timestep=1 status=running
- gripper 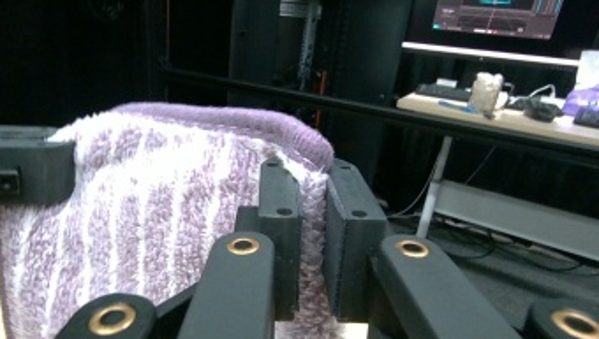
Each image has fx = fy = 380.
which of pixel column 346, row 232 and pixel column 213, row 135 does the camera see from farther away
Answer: pixel column 213, row 135
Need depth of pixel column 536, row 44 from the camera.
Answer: 1358 mm
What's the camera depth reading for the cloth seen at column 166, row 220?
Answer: 124 mm
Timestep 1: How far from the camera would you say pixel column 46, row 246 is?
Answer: 137 mm
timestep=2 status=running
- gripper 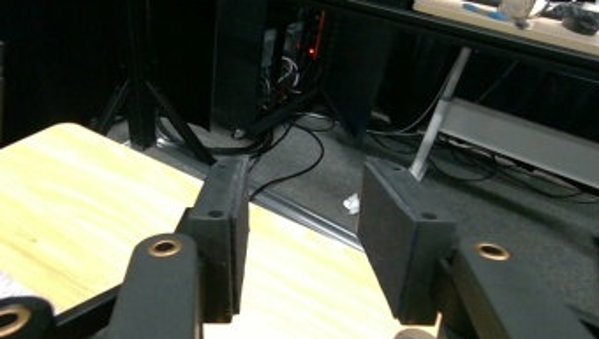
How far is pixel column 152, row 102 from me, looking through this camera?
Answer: 1475 mm
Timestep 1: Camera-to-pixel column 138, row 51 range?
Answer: 1368 mm
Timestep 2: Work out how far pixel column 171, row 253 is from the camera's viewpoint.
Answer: 67 mm
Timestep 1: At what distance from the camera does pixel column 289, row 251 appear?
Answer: 78 mm
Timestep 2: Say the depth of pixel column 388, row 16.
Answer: 907 mm
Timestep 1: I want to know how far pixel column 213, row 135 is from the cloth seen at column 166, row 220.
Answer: 32 mm
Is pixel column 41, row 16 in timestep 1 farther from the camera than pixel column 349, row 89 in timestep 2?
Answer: no
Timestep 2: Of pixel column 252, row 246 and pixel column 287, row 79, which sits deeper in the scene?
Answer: pixel column 287, row 79
